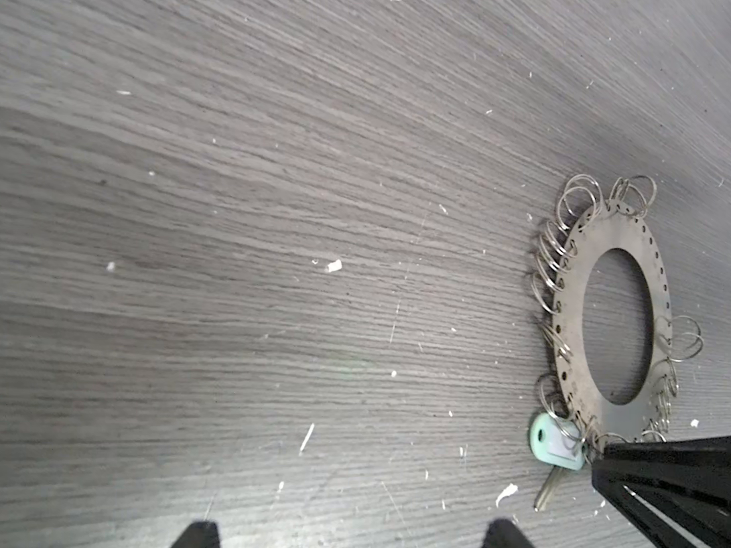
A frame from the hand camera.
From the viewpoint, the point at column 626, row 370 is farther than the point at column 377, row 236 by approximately 0.10 meters.
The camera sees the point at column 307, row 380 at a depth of 0.16 meters.
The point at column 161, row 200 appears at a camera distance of 0.13 meters.
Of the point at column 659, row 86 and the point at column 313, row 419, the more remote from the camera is the point at column 659, row 86.
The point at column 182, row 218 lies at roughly 0.13 meters from the camera.
